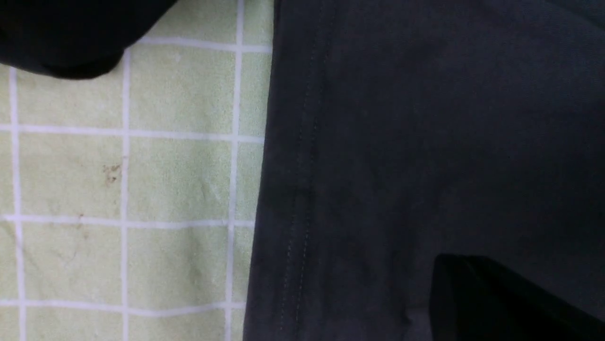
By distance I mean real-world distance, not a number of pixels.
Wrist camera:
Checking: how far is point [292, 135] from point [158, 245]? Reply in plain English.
I'd say 79 millimetres.
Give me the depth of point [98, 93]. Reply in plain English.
It's 185 millimetres away.
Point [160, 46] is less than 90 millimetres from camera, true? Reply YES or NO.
NO
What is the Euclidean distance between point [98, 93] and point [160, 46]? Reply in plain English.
Estimated: 34 millimetres.
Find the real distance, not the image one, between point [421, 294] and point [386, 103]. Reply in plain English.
Straight line: 88 millimetres.
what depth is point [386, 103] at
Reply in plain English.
Estimated at 192 millimetres.
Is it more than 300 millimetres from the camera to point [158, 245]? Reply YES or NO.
NO
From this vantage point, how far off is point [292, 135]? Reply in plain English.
190 millimetres, roughly.
